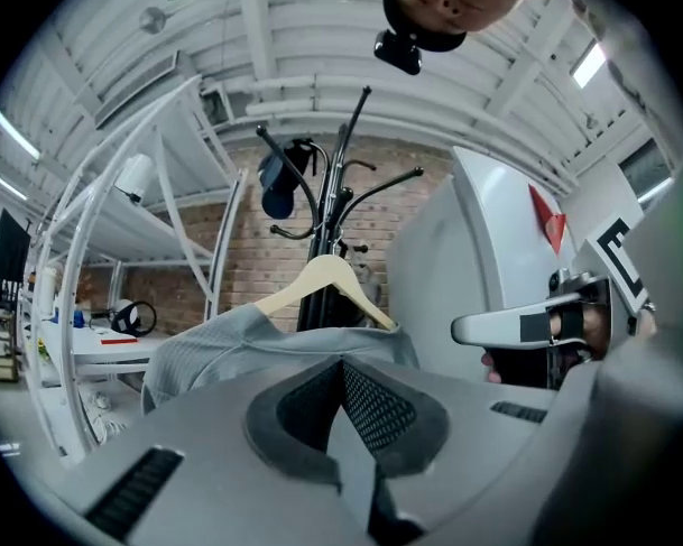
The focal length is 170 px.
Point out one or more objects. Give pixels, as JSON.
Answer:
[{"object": "hanger", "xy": [328, 280]}]

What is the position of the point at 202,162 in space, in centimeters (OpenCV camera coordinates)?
(-66.3, -53.5, 57.9)

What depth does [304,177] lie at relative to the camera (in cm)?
95.8

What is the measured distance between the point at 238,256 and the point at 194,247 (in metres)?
0.264

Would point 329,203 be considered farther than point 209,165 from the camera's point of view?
No

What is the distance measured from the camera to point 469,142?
101.3cm

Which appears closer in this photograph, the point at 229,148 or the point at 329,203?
the point at 329,203

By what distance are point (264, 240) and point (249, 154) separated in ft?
2.552

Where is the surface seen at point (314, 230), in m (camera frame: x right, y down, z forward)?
(-0.054, -0.087, 0.334)

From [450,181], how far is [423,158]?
1103 mm

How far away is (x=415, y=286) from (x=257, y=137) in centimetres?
156.5

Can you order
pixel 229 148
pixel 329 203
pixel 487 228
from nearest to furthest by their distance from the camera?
pixel 487 228 < pixel 329 203 < pixel 229 148

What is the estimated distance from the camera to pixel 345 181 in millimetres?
974

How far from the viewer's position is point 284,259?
82.5cm

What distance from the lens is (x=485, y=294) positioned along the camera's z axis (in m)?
0.234

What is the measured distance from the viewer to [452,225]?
0.328 metres

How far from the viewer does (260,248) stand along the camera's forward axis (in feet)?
2.726

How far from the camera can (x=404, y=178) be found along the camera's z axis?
1.040 feet
